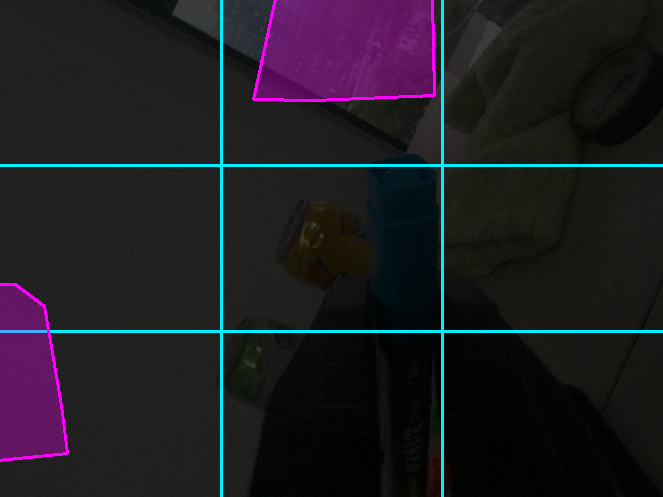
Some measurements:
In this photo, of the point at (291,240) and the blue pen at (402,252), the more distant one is the point at (291,240).
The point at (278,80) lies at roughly 696 millimeters from the camera.
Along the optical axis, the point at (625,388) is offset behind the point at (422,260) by 99 millimeters.
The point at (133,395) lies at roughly 637 millimeters from the camera.
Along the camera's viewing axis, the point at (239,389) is 343 millimeters out.
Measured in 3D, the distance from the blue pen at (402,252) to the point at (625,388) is 149 millimeters.
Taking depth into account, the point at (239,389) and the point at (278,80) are 484 millimeters apart.
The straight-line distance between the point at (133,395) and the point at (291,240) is 414 millimeters.
